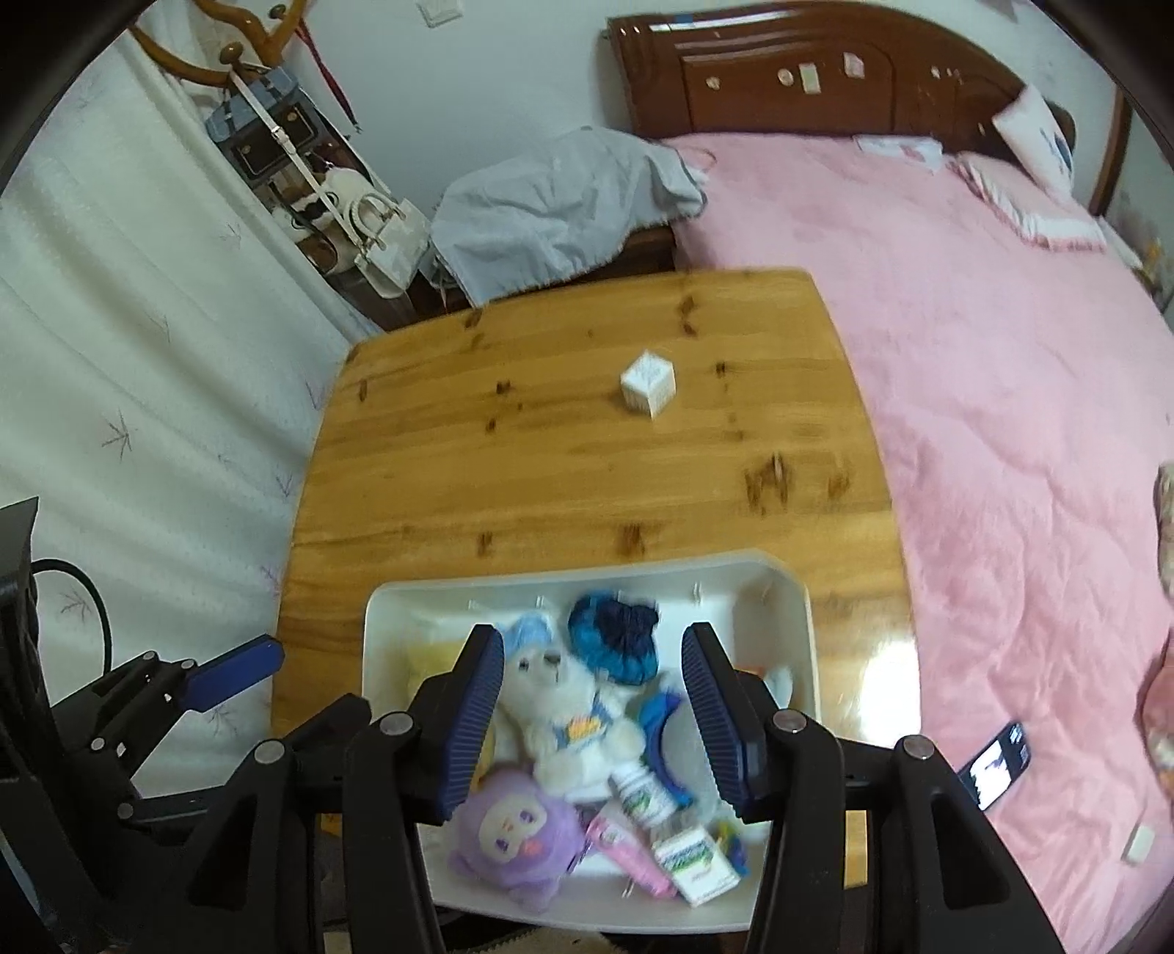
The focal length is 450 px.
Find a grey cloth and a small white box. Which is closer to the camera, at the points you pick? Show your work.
Grey cloth: pixel (544, 216), depth ≈ 76.6 cm
Small white box: pixel (650, 385), depth ≈ 38.7 cm
Comparison: 38.7 < 76.6
Closer to the camera: small white box
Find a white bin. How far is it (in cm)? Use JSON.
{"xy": [756, 607], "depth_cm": 32.6}
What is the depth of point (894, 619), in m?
0.302
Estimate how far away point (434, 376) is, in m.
0.513
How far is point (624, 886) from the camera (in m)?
0.252
